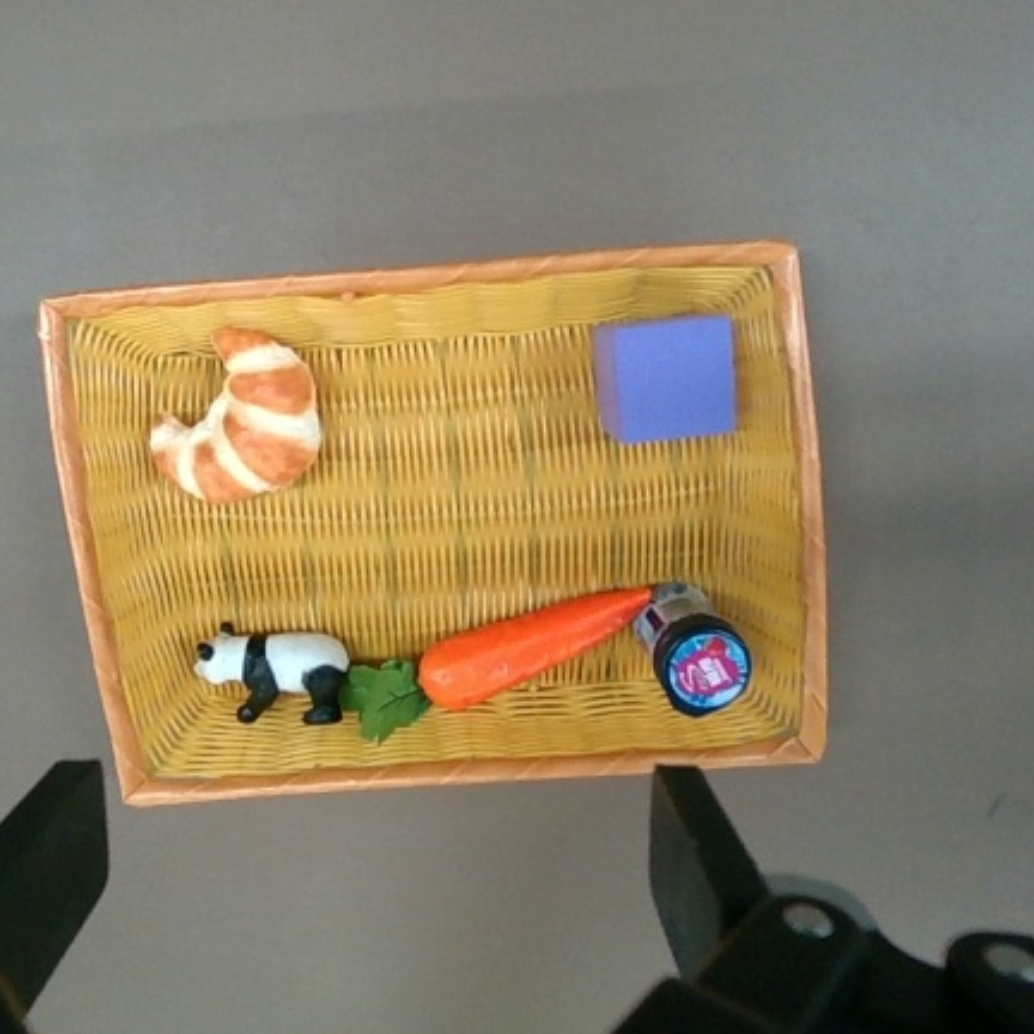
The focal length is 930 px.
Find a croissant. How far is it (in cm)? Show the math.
Position in the image: (254, 441)
Opposite edges: (199, 497), (293, 352)
Size in the image = √((293 − 199)² + (497 − 352)²) = 173 px
Actual size ≈ 9.5 cm
Depth = focal length × actual size / size in the image = 930 × 9.5 / 173 = 51.1 cm
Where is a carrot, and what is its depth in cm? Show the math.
Position in the image: (472, 664)
Opposite edges: (422, 688), (644, 586)
Size in the image = √((644 − 422)² + (688 − 586)²) = 244 px
Actual size ≈ 14.3 cm
Depth = focal length × actual size / size in the image = 930 × 14.3 / 244 = 54.5 cm
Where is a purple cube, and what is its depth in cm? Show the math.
Position in the image: (664, 374)
Opposite edges: (596, 384), (732, 374)
Size in the image = √((732 − 596)² + (384 − 374)²) = 136 px
Actual size ≈ 7.1 cm
Depth = focal length × actual size / size in the image = 930 × 7.1 / 136 = 48.6 cm
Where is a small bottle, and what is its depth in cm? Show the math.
Position in the image: (702, 661)
Opposite edges: (654, 665), (729, 627)
Size in the image = √((729 − 654)² + (665 − 627)²) = 84 px
Actual size ≈ 4.3 cm
Depth = focal length × actual size / size in the image = 930 × 4.3 / 84 = 47.6 cm
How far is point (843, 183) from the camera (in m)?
0.529
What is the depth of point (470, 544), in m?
0.556
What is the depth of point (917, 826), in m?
0.583
